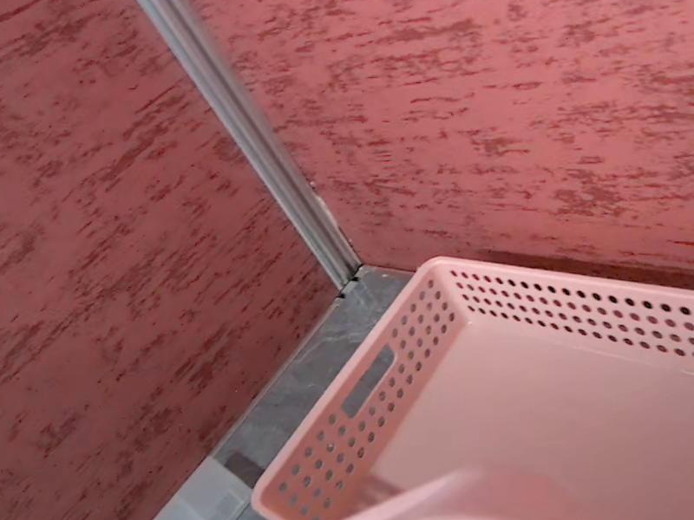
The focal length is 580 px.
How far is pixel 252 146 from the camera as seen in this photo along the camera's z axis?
76.8 cm

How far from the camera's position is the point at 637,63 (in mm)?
356

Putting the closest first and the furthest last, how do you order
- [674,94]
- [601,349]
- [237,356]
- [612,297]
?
[674,94]
[612,297]
[601,349]
[237,356]

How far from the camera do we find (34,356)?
2.228 feet

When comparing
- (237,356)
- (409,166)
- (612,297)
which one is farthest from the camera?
(237,356)

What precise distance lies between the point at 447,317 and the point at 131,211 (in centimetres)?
36.8

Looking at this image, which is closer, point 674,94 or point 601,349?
point 674,94

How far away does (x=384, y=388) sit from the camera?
562 millimetres

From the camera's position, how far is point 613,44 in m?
0.36

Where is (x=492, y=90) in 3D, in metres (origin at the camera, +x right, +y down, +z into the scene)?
(0.122, -0.133, 0.465)

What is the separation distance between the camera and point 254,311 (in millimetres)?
816

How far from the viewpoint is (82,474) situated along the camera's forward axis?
2.364 feet

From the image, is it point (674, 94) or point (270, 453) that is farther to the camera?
point (270, 453)

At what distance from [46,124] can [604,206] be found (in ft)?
1.81

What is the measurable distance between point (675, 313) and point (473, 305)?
22.2 centimetres

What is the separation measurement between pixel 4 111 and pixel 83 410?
293 mm

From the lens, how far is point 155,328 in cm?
74.5

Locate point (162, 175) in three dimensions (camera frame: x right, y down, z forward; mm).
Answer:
(-200, -96, 728)

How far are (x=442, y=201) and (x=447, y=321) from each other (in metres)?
0.12

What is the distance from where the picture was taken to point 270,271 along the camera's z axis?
0.82 meters

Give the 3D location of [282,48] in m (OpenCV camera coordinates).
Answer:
(-0.064, -0.212, 0.630)

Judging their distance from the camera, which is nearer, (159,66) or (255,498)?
(255,498)

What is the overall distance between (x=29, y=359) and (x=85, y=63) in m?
0.28
